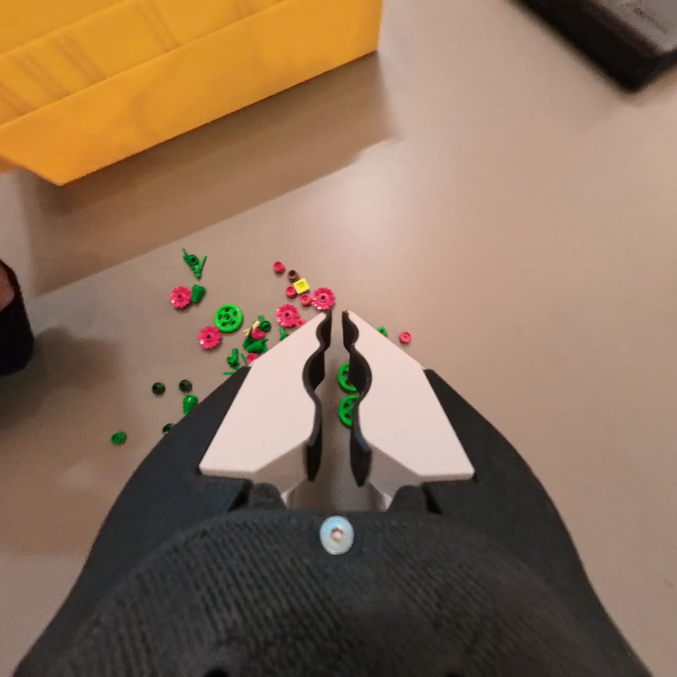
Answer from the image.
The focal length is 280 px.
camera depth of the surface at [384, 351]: 0.10 m
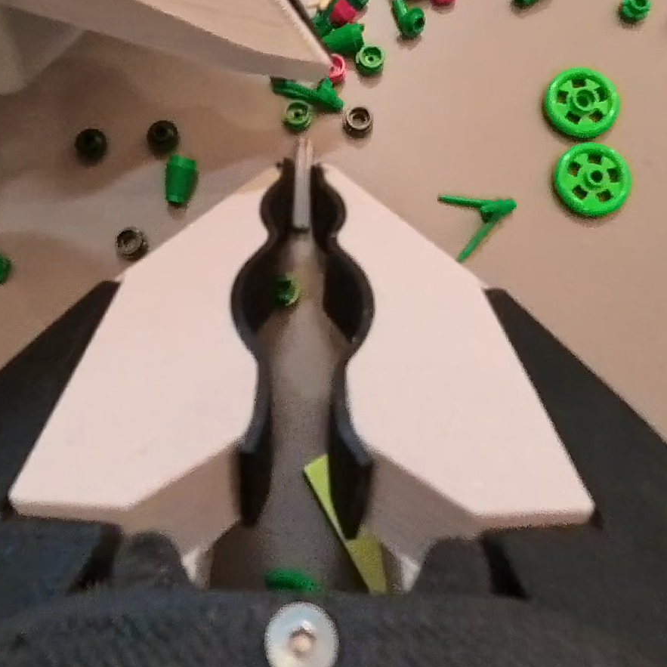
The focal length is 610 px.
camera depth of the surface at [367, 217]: 0.11 m
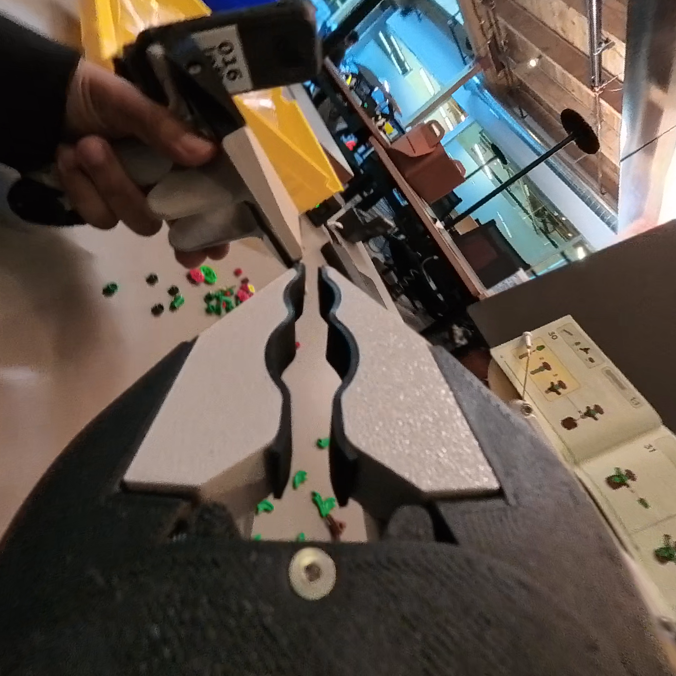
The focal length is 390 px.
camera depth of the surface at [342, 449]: 0.08 m
